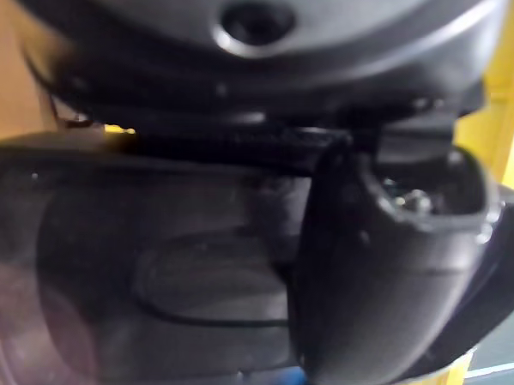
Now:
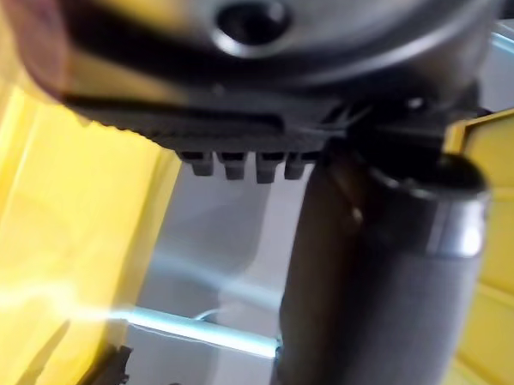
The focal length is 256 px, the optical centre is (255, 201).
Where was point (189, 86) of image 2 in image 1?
on the gripper
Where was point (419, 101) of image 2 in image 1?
on the gripper
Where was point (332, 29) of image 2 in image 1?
moved
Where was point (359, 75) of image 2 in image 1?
on the gripper
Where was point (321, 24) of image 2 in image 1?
moved
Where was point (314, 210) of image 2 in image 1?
on the gripper
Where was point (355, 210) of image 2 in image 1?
on the gripper
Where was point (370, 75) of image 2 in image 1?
on the gripper
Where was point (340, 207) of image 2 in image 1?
on the gripper
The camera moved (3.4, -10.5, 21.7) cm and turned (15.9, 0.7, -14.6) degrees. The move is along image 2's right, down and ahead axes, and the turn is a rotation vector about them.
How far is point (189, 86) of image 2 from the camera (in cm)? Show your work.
Match in image 1: it moves with the camera, so can't triangulate
Estimated depth ≈ 4.7 cm
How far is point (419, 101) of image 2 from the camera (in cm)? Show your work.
Match in image 1: it moves with the camera, so can't triangulate
Estimated depth ≈ 5.0 cm
